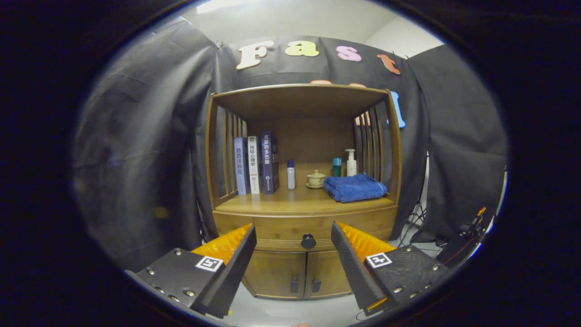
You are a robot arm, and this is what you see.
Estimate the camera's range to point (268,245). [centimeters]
36.4 centimetres.

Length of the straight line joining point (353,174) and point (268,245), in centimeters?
46.9 centimetres.

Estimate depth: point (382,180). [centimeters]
44.8 centimetres.

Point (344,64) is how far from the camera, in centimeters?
69.8 centimetres.

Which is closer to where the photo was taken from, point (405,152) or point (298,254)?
Point (298,254).

